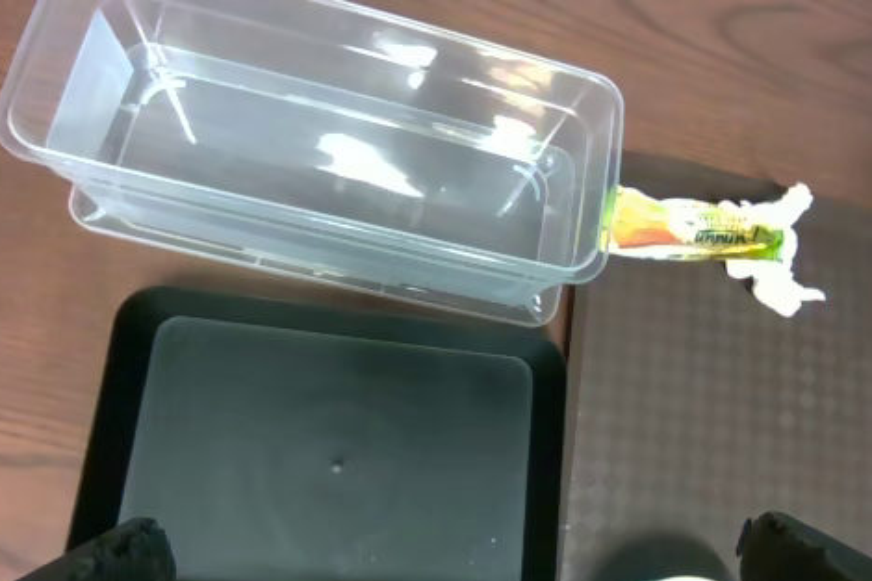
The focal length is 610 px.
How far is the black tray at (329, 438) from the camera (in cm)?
37.2
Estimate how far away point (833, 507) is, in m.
0.43
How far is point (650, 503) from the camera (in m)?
0.41
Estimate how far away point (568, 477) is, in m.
0.40
